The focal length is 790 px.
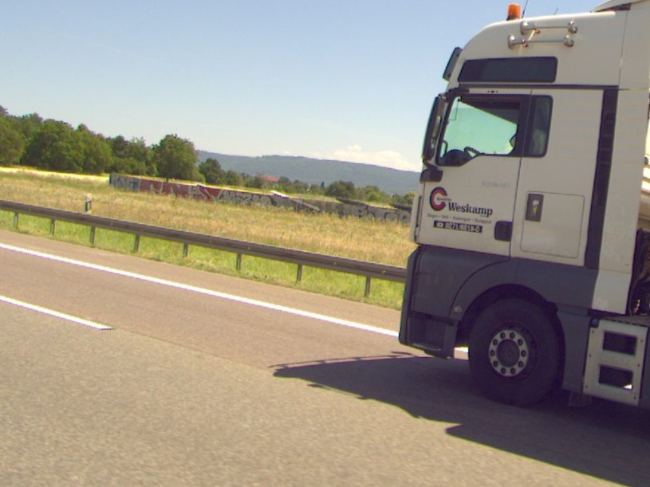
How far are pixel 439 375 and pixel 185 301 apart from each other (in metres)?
5.34

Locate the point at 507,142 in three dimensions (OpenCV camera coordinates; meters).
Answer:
(1.73, -0.93, 7.27)

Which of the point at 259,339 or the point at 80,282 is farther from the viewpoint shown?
the point at 80,282

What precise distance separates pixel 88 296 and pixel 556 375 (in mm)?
7397

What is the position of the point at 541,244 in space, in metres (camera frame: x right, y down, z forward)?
(2.00, 0.00, 7.09)

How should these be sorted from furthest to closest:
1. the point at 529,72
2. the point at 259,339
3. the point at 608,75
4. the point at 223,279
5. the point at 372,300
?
the point at 223,279 > the point at 372,300 > the point at 259,339 > the point at 529,72 > the point at 608,75

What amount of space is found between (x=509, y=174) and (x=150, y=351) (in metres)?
3.87

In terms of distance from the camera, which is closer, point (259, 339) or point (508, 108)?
point (508, 108)

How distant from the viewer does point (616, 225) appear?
6577 mm

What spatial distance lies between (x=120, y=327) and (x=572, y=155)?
5451 millimetres

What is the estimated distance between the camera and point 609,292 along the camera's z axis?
6.53m

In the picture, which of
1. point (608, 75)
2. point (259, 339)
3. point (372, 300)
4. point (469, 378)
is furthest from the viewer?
point (372, 300)

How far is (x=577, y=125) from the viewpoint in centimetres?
681

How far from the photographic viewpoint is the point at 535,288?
7.07 metres

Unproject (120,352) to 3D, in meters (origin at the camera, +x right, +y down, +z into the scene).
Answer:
(-1.86, 0.99, 7.99)

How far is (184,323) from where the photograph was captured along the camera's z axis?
412 inches

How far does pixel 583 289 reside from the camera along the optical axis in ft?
22.1

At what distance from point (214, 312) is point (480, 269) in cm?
538

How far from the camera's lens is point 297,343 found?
31.9 feet

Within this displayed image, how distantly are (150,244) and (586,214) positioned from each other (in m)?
20.5

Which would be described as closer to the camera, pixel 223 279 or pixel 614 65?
pixel 614 65

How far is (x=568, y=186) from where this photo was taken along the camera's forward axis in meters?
6.93

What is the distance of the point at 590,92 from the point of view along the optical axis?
6.87 meters
